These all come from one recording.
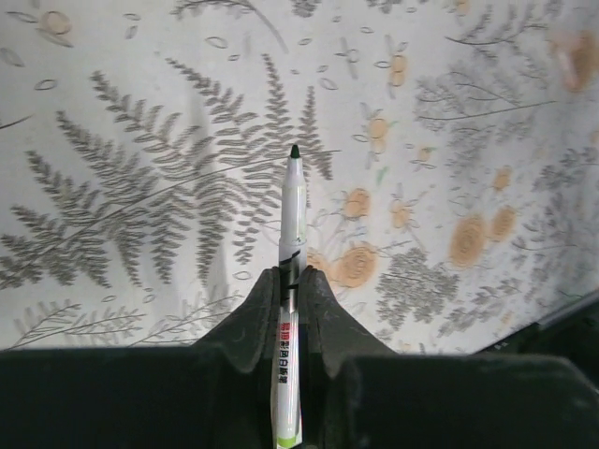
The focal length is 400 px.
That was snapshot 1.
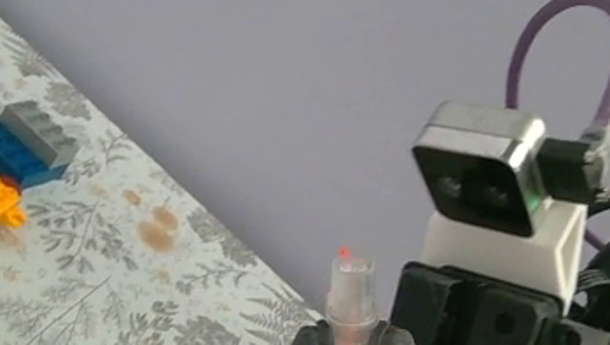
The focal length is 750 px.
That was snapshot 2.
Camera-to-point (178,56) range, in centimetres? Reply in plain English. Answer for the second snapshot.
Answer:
About 85.1 centimeters.
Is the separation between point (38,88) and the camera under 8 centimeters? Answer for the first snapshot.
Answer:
no
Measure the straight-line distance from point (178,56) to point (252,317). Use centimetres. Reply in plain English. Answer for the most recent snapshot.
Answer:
About 30.1 centimeters.
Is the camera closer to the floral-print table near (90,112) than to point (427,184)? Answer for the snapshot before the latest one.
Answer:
yes
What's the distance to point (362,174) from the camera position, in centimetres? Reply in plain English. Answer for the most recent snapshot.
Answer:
I'd say 81.1 centimeters.
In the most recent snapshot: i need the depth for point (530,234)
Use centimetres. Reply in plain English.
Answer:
Point (530,234) sits about 24.9 centimeters away.
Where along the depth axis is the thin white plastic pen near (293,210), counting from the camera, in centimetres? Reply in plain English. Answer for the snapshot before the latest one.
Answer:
13.0 centimeters from the camera.
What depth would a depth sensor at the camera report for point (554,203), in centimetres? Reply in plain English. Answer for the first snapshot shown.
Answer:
Looks like 35.1 centimeters.
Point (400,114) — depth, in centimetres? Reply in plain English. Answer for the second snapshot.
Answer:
78.6 centimeters from the camera.
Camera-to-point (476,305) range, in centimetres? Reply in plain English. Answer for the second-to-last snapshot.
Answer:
Close to 32.7 centimeters.
